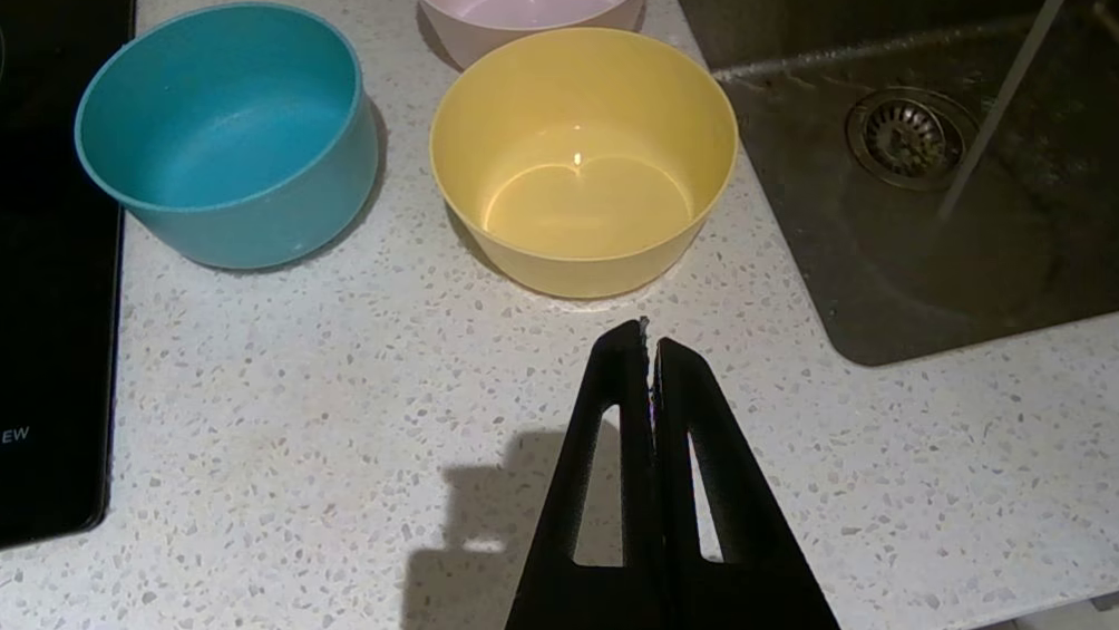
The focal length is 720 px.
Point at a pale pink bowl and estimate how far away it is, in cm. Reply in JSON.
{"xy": [488, 7], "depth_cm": 38.0}
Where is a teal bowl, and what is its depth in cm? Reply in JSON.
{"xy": [226, 129], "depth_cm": 32.7}
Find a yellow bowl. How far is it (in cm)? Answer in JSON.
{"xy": [583, 124], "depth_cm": 32.1}
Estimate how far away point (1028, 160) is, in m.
0.596
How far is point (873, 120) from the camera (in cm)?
61.5
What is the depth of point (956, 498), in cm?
25.2
